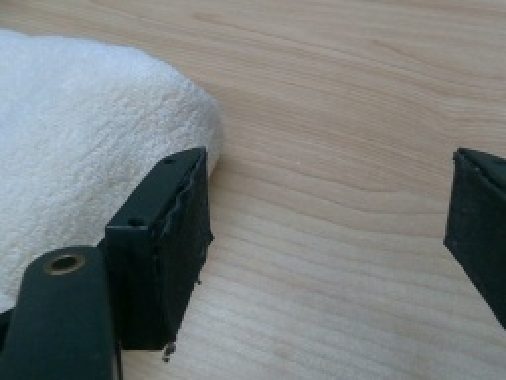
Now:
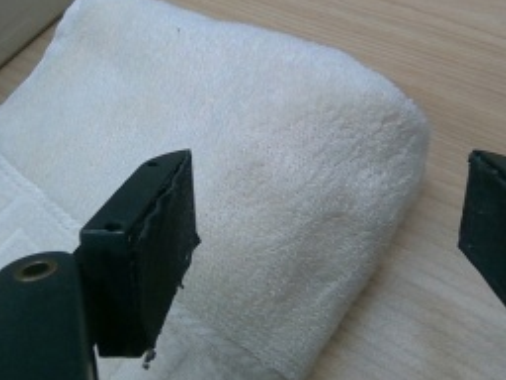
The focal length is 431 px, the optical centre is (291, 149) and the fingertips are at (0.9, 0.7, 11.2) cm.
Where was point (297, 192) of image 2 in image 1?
[80, 160]
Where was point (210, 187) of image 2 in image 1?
out of view
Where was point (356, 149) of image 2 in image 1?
[140, 123]
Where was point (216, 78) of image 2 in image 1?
[19, 78]
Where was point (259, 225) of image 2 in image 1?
[41, 189]
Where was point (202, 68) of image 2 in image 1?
[7, 72]
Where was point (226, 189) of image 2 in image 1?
[12, 163]
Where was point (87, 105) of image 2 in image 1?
out of view
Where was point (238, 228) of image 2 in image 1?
[19, 194]
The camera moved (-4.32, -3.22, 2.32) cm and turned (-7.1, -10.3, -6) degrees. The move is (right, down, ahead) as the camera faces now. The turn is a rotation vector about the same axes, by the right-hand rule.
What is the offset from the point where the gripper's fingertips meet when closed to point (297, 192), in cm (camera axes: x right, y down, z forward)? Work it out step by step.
Match in image 1: (80, 160)
Lens distortion: small
With the camera's turn undone = (80, 160) rotated by (7.1, 10.3, 6) degrees = (171, 91)
Shift in x = 171 - 297 = -126 px
Pixels from centre = 171 - 291 = -120 px
Depth = (focal length · move right - pixels from centre · move ahead) / shift = (431 · (-4.32) - (-120) · 2.32) / (-126) = (-1861.92 - (-278.4)) / (-126) = -1583.52 / (-126) = 12.6 cm
Right of the camera = (x - centre x) · depth / focal length = (297 - 291) · 12.6 / 431 = 0.2 cm
Down from the camera = (y - centre y) · depth / focal length = (192 - 149) · 12.6 / 431 = 1.3 cm
From the fingertips = (right, down, depth) - fingertips = (0.2, 1.3, 12.6) - (0.9, 0.7, 11.2) = (-0.7, 0.6, 1.4) cm
Would closing now pinch that exact spot? maybe
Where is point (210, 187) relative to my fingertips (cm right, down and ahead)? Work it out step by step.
Match in image 1: out of view, so can't triangulate
Estimated depth ≈ 12.8 cm
Right of the camera = (x - centre x) · depth / focal length = (210 - 291) · 12.8 / 431 = -2.4 cm
Down from the camera = (y - centre y) · depth / focal length = (187 - 149) · 12.8 / 431 = 1.1 cm
From the fingertips = (right, down, depth) - fingertips = (-2.4, 1.1, 12.8) - (0.9, 0.7, 11.2) = (-3.3, 0.4, 1.6) cm
Would closing now pinch that exact spot? maybe
